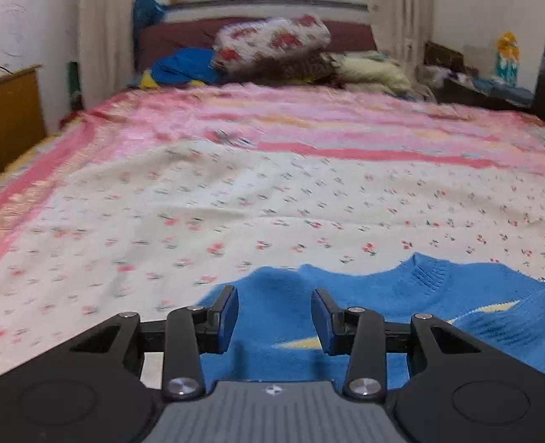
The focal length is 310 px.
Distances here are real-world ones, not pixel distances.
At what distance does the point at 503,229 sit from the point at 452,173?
169 millimetres

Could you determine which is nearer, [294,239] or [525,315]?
[525,315]

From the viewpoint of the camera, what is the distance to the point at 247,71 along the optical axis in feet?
4.731

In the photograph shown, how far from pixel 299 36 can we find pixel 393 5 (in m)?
0.847

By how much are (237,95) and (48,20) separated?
172.5cm

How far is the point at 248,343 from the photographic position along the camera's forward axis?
192 millimetres

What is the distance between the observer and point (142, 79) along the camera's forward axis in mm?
1659

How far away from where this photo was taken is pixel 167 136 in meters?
0.594

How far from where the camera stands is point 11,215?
14.13 inches

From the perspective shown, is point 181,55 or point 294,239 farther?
point 181,55

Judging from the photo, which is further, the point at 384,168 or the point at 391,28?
the point at 391,28

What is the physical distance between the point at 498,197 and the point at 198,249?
18.67 inches

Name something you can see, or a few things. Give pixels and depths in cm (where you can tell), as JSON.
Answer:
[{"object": "wooden desk", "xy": [0, 108]}, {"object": "blue ribbed sweater", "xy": [416, 295], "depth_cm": 25.0}, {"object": "floral quilt", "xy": [271, 41], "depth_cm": 138.2}, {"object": "cherry-print bedsheet", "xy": [312, 191], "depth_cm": 41.2}]

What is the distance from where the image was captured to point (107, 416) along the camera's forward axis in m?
0.045

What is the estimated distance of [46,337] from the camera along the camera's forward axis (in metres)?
0.202

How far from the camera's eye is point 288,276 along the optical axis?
23.0 cm

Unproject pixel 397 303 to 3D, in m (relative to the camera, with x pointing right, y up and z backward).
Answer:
(0.105, -0.069, -0.242)

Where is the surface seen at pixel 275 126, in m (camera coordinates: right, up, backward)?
(0.006, 0.201, -0.638)
